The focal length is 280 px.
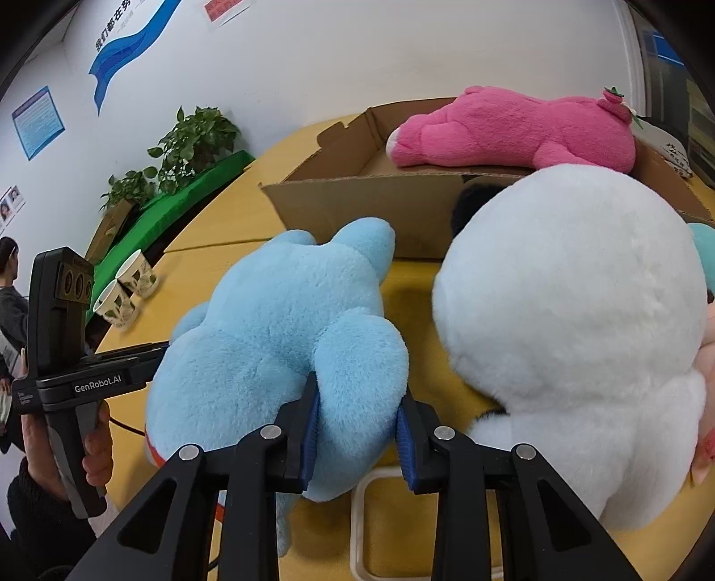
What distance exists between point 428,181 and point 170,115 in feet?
5.303

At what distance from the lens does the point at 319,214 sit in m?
0.232

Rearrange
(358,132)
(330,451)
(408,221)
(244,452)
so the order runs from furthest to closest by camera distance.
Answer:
(358,132)
(408,221)
(330,451)
(244,452)

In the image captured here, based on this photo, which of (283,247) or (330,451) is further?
(283,247)

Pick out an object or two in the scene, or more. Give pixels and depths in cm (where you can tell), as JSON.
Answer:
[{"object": "pink plush", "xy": [519, 130], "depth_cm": 22.6}, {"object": "box", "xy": [371, 206], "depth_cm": 20.4}, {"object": "large white plush", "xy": [577, 322]}]

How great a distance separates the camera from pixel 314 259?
0.416 ft

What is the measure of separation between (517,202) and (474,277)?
0.117 feet

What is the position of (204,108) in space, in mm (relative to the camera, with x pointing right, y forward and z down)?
(-722, 916, -972)

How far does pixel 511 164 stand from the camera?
267 mm

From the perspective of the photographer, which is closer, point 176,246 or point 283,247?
point 283,247

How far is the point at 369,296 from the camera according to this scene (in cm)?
12.6

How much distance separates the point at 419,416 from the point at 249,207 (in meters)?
0.488

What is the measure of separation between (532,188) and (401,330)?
0.135 meters

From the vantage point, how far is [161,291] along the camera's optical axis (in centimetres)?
38.1

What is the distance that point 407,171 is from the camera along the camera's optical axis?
0.334 m

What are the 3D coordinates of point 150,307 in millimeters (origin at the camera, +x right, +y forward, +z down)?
(-334, 361, -3)

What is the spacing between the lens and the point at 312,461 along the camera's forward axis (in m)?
0.076

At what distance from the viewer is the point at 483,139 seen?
0.835 feet
